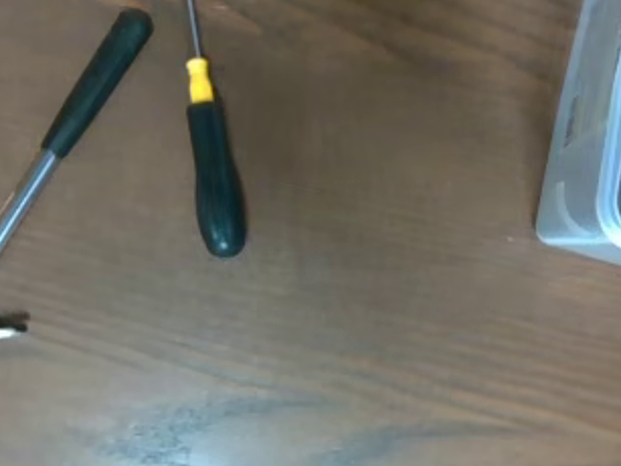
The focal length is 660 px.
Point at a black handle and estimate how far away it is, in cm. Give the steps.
Position in the image: (130, 31)
Edge pixels: (53, 153), (142, 12)
Apparent size = √((142 - 53)² + (153 - 12)²) = 167 px
Real size ≈ 8.3 cm
Distance from the camera = focal length · real size / apparent size = 660 · 8.3 / 167 = 32.8 cm
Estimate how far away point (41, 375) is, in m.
0.33
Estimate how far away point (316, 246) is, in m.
0.34
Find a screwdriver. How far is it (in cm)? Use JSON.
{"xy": [221, 197], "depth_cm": 32.3}
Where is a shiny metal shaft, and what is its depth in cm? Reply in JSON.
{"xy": [23, 197], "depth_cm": 32.5}
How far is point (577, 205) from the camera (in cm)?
28.5
